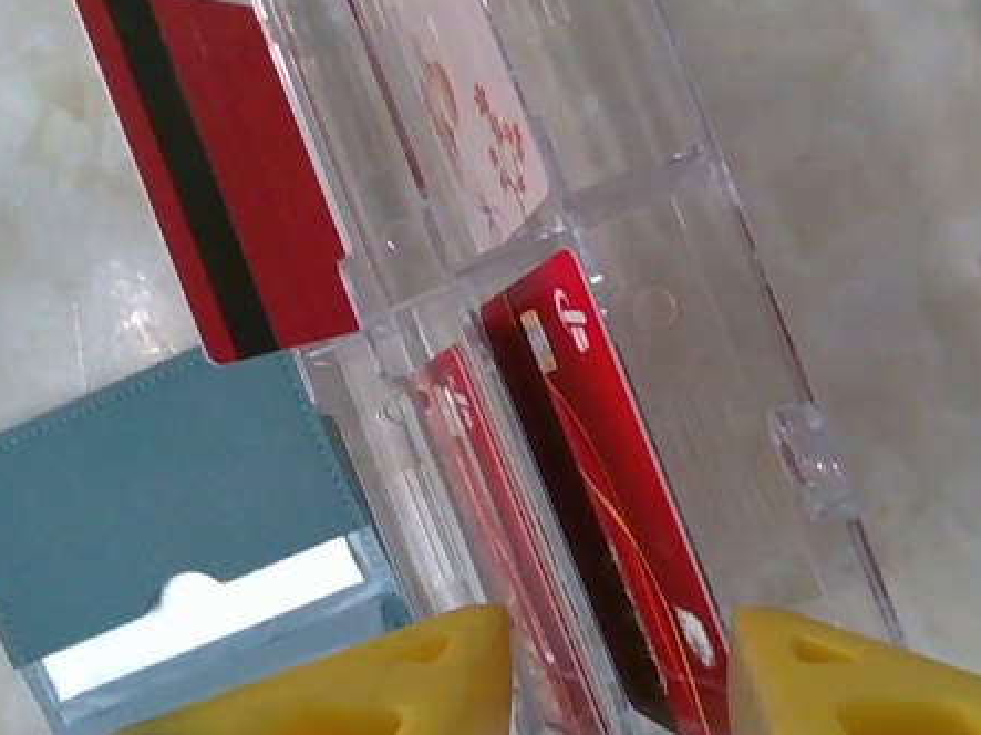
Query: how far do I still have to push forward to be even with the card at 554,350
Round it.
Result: approximately 2 in
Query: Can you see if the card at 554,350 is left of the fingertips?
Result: yes
